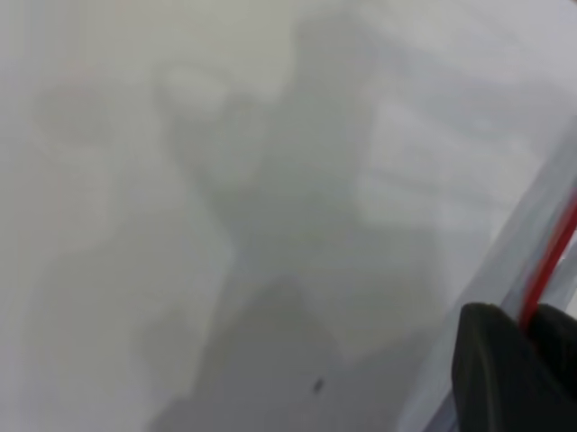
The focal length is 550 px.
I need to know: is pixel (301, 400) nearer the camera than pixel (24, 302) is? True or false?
false
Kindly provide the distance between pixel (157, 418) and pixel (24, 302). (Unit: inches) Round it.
about 3 inches
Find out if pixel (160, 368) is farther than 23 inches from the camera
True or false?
false
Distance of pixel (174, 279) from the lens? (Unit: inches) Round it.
about 10 inches
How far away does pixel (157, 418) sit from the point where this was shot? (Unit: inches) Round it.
about 9 inches
